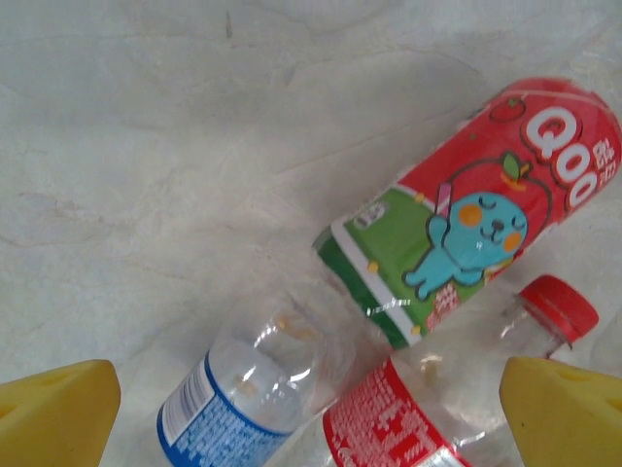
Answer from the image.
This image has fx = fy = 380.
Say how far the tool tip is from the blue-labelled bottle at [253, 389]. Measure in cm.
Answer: 8.2 cm, roughly.
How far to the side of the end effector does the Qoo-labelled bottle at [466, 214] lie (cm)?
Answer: Roughly 5.9 cm right.
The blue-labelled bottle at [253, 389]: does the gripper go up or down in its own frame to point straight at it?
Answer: You'd move down.
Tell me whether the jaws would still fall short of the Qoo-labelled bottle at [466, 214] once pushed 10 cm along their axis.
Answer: No.
